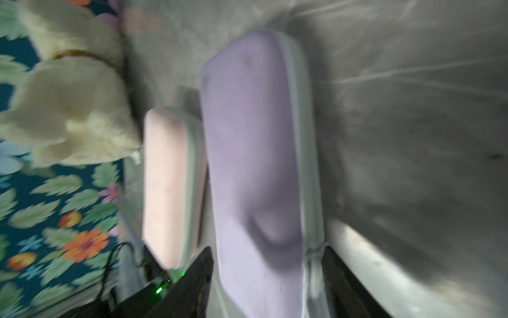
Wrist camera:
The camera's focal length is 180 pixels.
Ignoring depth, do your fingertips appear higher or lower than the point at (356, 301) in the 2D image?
The fingertips are higher in the 2D image.
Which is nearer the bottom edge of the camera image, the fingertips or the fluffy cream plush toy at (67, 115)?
The fingertips are closer to the bottom edge than the fluffy cream plush toy at (67, 115).
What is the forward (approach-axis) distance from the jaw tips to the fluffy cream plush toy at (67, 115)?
18.4 cm or so.
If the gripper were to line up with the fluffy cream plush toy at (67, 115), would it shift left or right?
Left for the fluffy cream plush toy at (67, 115).
